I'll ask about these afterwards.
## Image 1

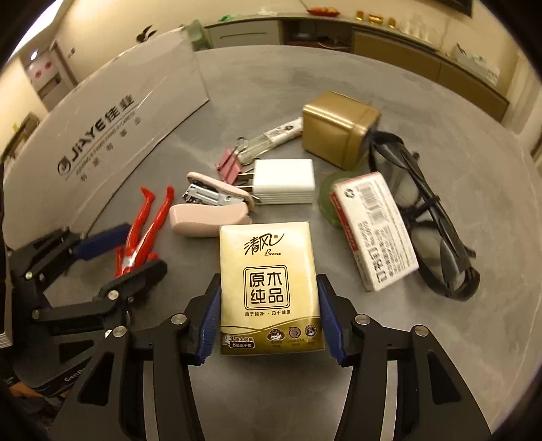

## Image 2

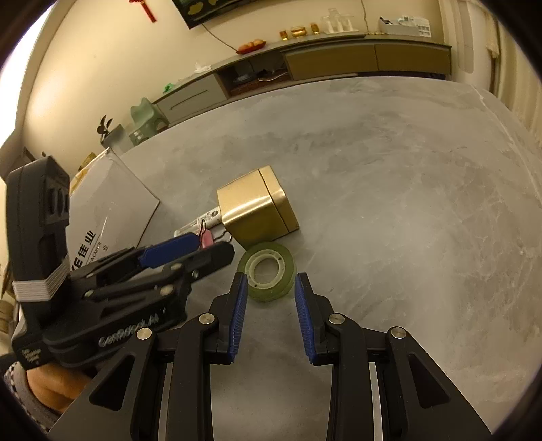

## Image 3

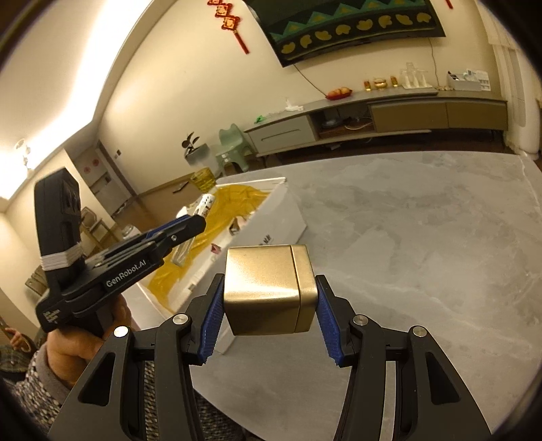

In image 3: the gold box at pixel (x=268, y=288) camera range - 4.2 inches
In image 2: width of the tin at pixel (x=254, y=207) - 2.0 inches
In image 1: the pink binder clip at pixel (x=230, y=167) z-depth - 6.0 inches
